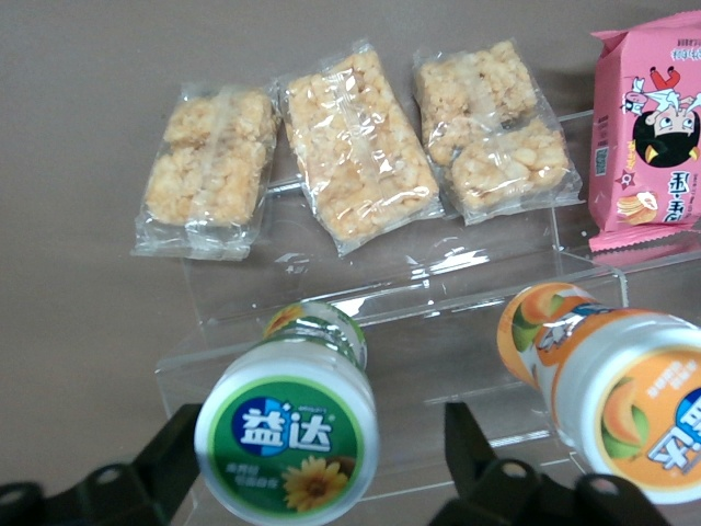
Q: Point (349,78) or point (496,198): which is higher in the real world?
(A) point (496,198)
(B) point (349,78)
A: (A)
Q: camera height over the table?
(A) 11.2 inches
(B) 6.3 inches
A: (A)
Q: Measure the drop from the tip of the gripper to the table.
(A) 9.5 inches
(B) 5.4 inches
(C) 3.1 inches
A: (B)
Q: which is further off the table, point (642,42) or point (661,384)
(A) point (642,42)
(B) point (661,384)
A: (B)
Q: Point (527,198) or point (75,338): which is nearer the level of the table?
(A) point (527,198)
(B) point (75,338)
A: (B)
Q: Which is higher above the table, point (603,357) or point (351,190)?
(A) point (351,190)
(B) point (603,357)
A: (B)
